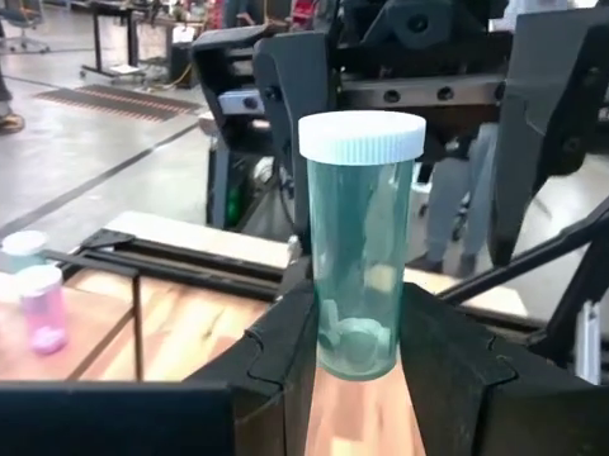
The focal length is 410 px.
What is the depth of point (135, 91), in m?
4.765
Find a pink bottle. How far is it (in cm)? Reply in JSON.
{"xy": [37, 278], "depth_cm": 27.8}
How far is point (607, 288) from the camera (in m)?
0.548
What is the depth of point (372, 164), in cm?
8.6
